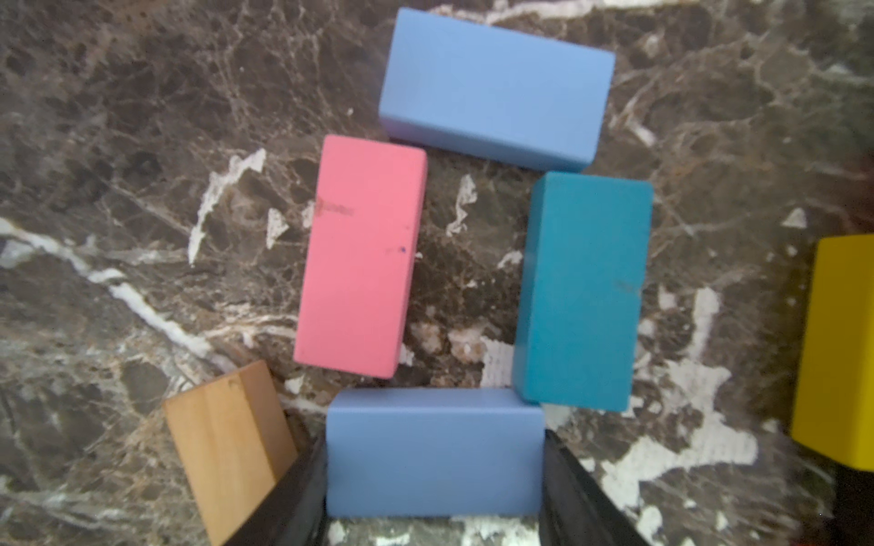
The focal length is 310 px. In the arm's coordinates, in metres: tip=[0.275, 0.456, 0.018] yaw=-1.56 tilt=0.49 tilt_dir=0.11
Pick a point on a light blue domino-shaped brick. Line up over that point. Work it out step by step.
Light blue domino-shaped brick: pixel (434, 453)
Spot straight below the gripper: (435, 448)
Gap right in the image ≈ 0.000 m
Gap up in the image ≈ 0.004 m
Image right, in the arm's axes = (cos(yaw), sin(yaw)) = (cos(-1.56), sin(-1.56)) = (0.011, -1.000)
Image up, in the arm's axes = (-sin(yaw), cos(yaw)) = (1.000, 0.011)
Move = gap right * image right + gap up * image up = 0.000 * (0.011, -1.000) + 0.004 * (1.000, 0.011) = (0.004, 0.000) m
New position = tip + move = (0.275, 0.456) + (0.004, 0.000) = (0.279, 0.456) m
Distance to move = sqrt(0.004^2 + 0.000^2) = 0.004 m
Lined up already (within 0.02 m)? 0.004 < 0.02, so yes
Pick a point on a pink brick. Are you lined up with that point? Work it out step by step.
Pink brick: pixel (359, 255)
Spot straight below the gripper: (435, 448)
Gap right in the image ≈ -0.021 m
Gap up in the image ≈ 0.055 m
Image right, in the arm's axes = (cos(yaw), sin(yaw)) = (cos(-1.56), sin(-1.56)) = (0.011, -1.000)
Image up, in the arm's axes = (-sin(yaw), cos(yaw)) = (1.000, 0.011)
Move = gap right * image right + gap up * image up = -0.021 * (0.011, -1.000) + 0.055 * (1.000, 0.011) = (0.055, 0.022) m
New position = tip + move = (0.275, 0.456) + (0.055, 0.022) = (0.330, 0.478) m
Distance to move = sqrt(0.055^2 + 0.022^2) = 0.059 m
Lined up (within 0.02 m)? 0.059 >= 0.02, so no
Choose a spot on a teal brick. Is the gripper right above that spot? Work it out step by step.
Teal brick: pixel (584, 292)
Spot straight below the gripper: (435, 448)
Gap right in the image ≈ 0.041 m
Gap up in the image ≈ 0.046 m
Image right, in the arm's axes = (cos(yaw), sin(yaw)) = (cos(-1.56), sin(-1.56)) = (0.011, -1.000)
Image up, in the arm's axes = (-sin(yaw), cos(yaw)) = (1.000, 0.011)
Move = gap right * image right + gap up * image up = 0.041 * (0.011, -1.000) + 0.046 * (1.000, 0.011) = (0.046, -0.040) m
New position = tip + move = (0.275, 0.456) + (0.046, -0.040) = (0.321, 0.416) m
Distance to move = sqrt(0.046^2 + (-0.040)^2) = 0.061 m
Lined up (within 0.02 m)? 0.061 >= 0.02, so no
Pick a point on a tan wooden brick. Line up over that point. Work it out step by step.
Tan wooden brick: pixel (227, 448)
Spot straight below the gripper: (435, 448)
Gap right in the image ≈ -0.059 m
Gap up in the image ≈ 0.004 m
Image right, in the arm's axes = (cos(yaw), sin(yaw)) = (cos(-1.56), sin(-1.56)) = (0.011, -1.000)
Image up, in the arm's axes = (-sin(yaw), cos(yaw)) = (1.000, 0.011)
Move = gap right * image right + gap up * image up = -0.059 * (0.011, -1.000) + 0.004 * (1.000, 0.011) = (0.003, 0.059) m
New position = tip + move = (0.275, 0.456) + (0.003, 0.059) = (0.278, 0.515) m
Distance to move = sqrt(0.003^2 + 0.059^2) = 0.059 m
Lined up already (within 0.02 m)? 0.059 >= 0.02, so no
